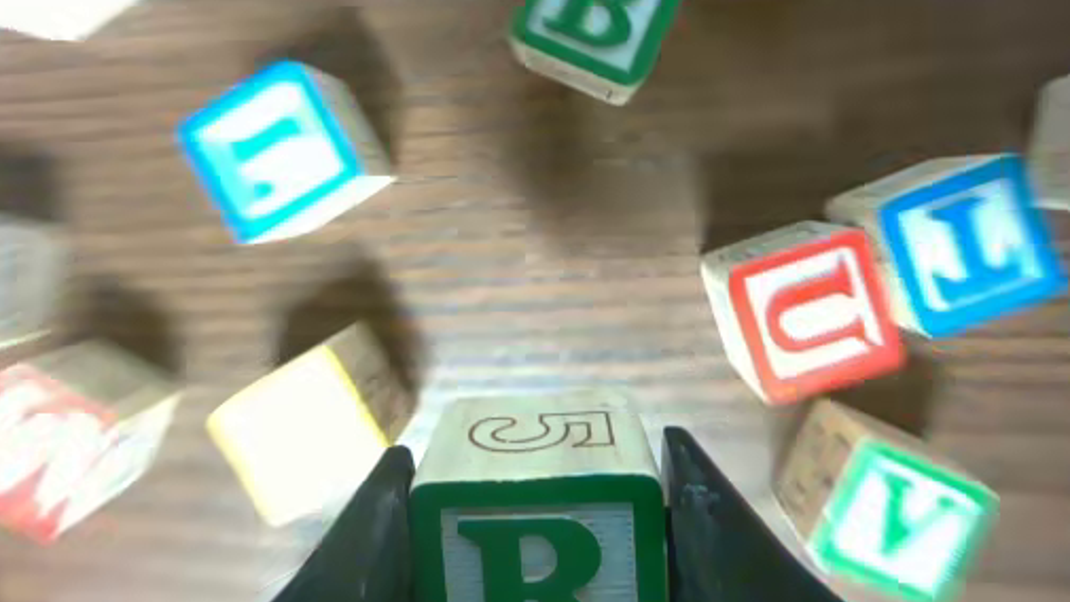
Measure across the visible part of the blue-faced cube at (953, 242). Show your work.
True span ≈ 3.2 cm
Opposite edges: (887, 268), (1039, 210)
Apparent span = sqrt((1039 - 887)^2 + (268 - 210)^2) = 163 px
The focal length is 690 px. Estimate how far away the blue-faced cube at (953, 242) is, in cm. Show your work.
Distance = focal length * true span / apparent span = 690 * 3.2 / 163 = 13.5 cm
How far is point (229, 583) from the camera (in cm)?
19.2
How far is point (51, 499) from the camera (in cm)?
16.0
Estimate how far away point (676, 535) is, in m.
0.074
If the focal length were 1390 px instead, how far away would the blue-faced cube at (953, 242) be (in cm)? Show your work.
Distance = focal length * true span / apparent span = 1390 * 3.2 / 163 = 27.3 cm
